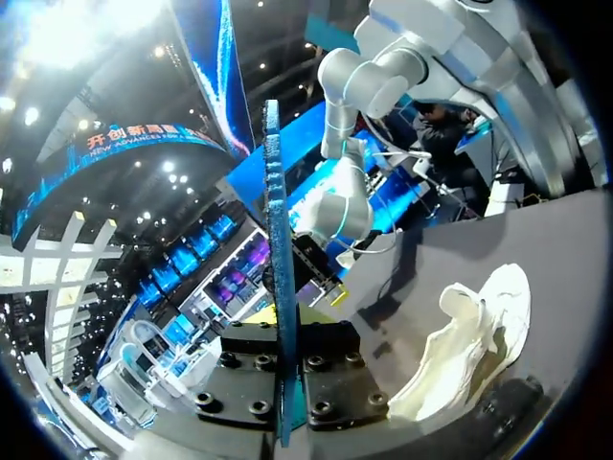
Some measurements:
Please report the distance between the lens and the surface at x=152, y=145. Give it in m.
3.50 m
Does the surface at x=400, y=176 fall at a range of less than 5.1 m from the camera?
Yes
Need the closer of the surface at x=258, y=238 and the surface at x=452, y=290 to the camera.
The surface at x=452, y=290
How much distance separates the camera from the surface at x=304, y=80, in m?
5.12 m
Say how far the surface at x=154, y=309 is from the surface at x=253, y=268. Give it in m.
4.22 m
Estimate how far from the lens the surface at x=154, y=309 is. Give it in m.
5.58 m
how far away is the surface at x=253, y=268 from the camera in this shot
Give it in m.
6.35 m
